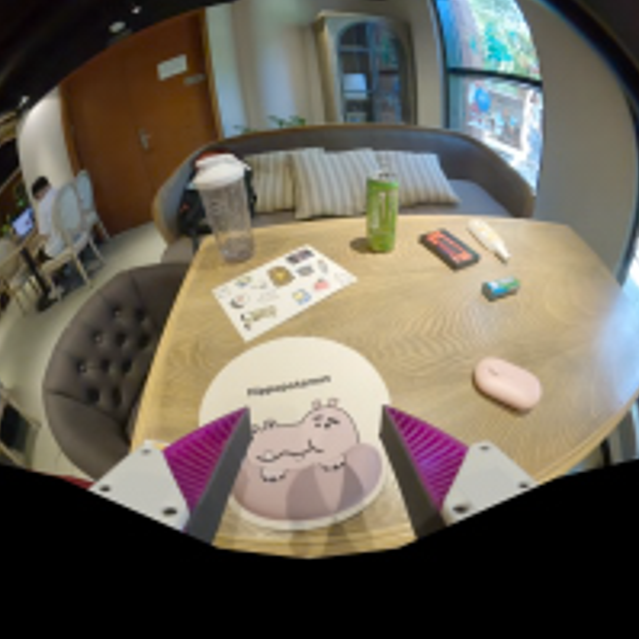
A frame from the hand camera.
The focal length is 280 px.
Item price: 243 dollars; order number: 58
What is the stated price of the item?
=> The stated price of the item is 243 dollars.
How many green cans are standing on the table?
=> One green can
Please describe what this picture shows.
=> The picture shows a wide-angle view from above a gripper of a table holding several small items, with a cushioned sofa, a door and a window in the background.
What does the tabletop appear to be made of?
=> The tabletop appears to be made of wood.
Need the farther of the spot at pixel 248,505 and the spot at pixel 412,85 from the camera.
=> the spot at pixel 412,85
which of the wooden desk @ 431,325 and the point @ 297,428 does the camera see from farther away
=> the wooden desk
